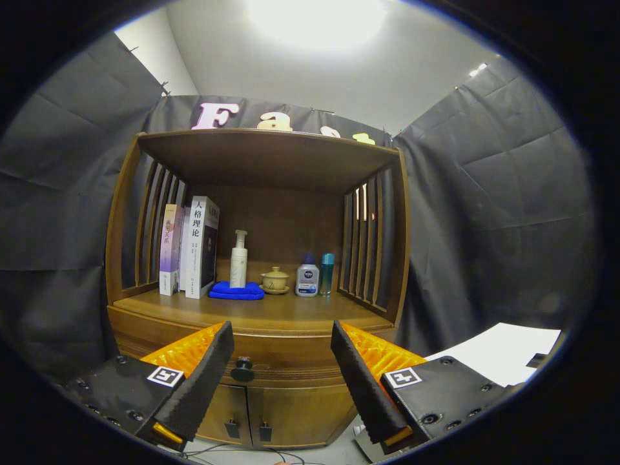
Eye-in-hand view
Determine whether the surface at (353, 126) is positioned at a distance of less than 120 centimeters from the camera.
no

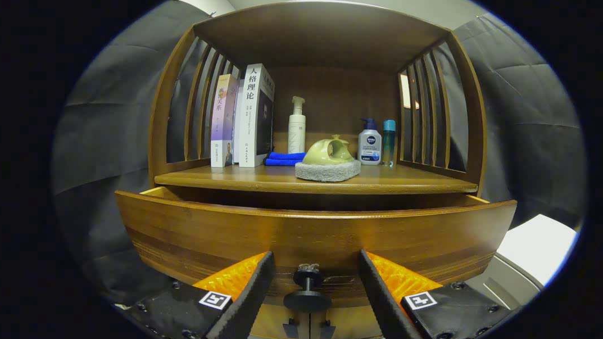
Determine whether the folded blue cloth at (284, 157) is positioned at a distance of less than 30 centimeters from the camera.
no

